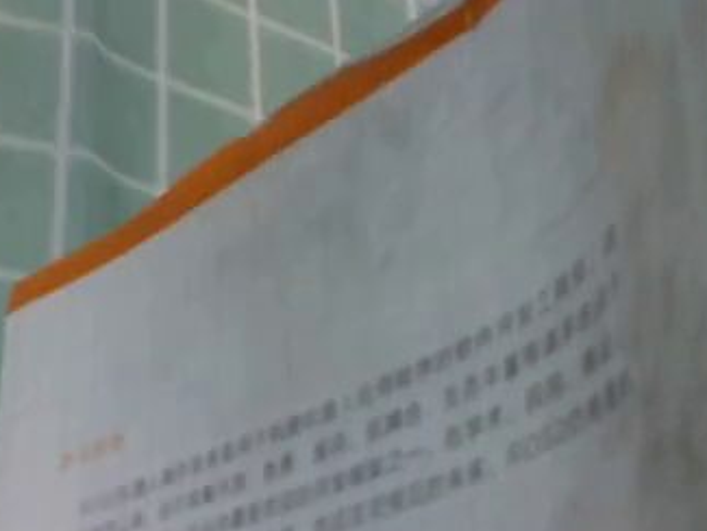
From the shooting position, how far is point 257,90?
46.3 centimetres

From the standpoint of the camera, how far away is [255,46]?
1.541 ft

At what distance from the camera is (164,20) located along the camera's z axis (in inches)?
17.55

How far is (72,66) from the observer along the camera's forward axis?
409mm

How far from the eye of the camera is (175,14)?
450mm

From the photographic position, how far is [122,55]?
0.427 meters
